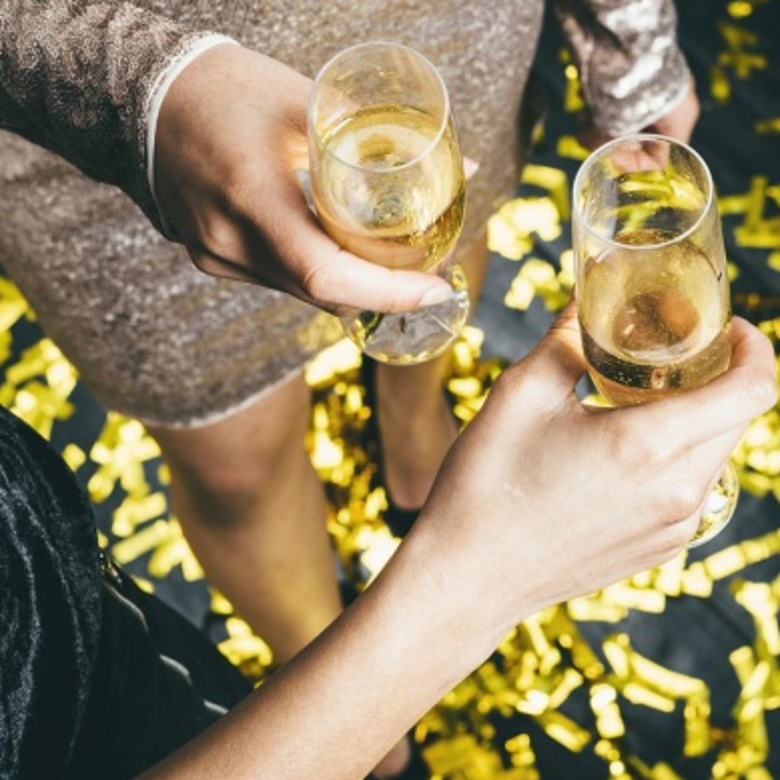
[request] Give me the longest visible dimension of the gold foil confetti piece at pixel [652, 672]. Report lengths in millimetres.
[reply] I'd say 62 mm.
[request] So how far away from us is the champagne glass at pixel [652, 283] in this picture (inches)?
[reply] 21.9 in or so.
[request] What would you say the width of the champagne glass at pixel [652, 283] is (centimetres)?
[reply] Close to 4.9 cm.
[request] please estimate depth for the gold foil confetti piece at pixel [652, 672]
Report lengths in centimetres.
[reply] The gold foil confetti piece at pixel [652, 672] sits about 90.5 cm away.
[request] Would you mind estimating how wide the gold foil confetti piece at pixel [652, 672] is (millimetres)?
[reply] About 14 mm, judging by the image.
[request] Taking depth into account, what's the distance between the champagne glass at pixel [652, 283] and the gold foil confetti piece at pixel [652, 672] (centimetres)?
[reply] It comes to 40.7 cm.
